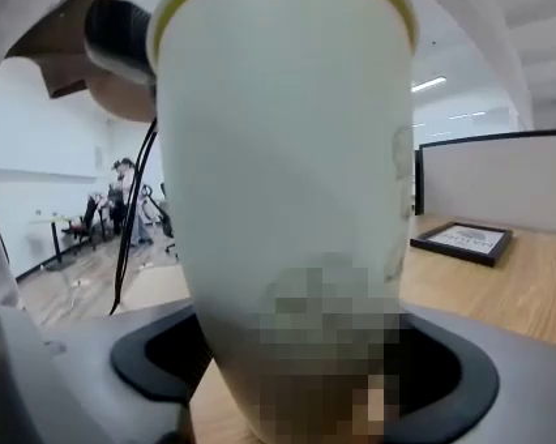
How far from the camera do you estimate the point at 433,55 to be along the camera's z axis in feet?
8.509

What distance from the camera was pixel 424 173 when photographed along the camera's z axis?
56.4 centimetres

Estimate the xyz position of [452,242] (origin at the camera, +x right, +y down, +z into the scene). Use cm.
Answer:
(31.8, 4.3, 28.2)

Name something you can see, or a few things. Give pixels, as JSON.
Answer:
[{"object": "bottle", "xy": [289, 182]}]

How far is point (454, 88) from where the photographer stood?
2.994 m

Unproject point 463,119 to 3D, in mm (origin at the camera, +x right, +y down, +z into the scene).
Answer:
(4389, -2414, 3119)

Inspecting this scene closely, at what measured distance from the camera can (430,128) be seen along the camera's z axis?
392.0 centimetres

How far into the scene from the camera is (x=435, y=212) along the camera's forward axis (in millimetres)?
550

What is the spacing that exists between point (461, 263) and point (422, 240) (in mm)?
87

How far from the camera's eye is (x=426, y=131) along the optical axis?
13.199ft

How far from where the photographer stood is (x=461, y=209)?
458mm

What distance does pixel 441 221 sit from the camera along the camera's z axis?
0.455 metres

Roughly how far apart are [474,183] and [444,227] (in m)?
0.230
